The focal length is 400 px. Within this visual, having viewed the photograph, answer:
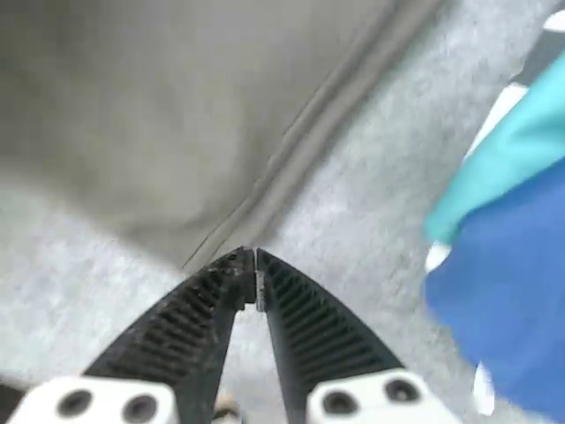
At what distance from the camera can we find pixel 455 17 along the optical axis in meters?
0.141

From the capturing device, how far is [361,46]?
0.479 ft

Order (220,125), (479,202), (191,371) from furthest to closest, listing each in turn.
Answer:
(220,125) → (479,202) → (191,371)

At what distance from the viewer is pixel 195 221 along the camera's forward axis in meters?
0.182

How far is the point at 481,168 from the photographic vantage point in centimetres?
14.1

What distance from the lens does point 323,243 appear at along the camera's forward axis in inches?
7.27

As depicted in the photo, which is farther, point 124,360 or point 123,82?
point 123,82

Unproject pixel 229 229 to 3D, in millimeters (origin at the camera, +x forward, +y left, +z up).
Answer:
(183, 22, -10)

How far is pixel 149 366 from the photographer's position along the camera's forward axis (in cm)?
8.3

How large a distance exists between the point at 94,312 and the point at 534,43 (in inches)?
8.99

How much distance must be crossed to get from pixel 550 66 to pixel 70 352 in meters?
0.257

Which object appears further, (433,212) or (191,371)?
(433,212)

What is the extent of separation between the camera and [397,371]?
0.268 ft

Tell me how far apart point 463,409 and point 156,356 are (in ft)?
0.705

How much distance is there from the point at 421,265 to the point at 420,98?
7.8 cm

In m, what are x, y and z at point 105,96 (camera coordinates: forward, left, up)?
(0.158, 0.067, 0.044)

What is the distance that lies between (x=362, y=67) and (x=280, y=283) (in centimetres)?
8.6

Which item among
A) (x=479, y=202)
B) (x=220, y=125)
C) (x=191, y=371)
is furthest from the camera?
(x=220, y=125)

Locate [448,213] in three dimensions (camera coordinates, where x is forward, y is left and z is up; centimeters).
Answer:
(14.7, -6.2, -0.2)

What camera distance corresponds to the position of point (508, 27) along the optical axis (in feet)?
0.465

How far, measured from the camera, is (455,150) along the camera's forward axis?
0.163 m

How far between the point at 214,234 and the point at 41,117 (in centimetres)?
8.5

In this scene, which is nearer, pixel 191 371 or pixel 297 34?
pixel 191 371
